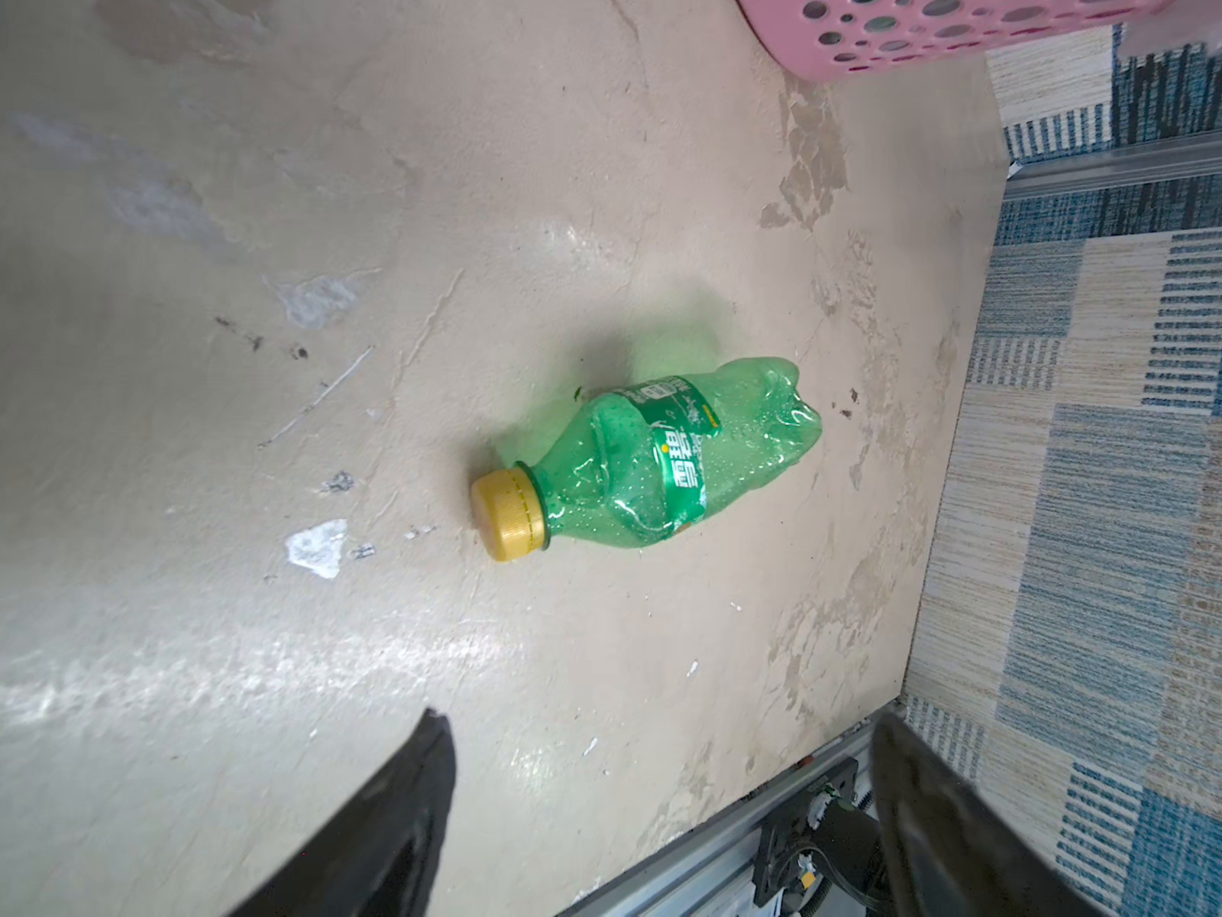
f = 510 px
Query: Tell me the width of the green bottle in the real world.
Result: About 5.7 cm, judging by the image.
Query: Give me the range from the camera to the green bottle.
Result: Around 19.3 cm.
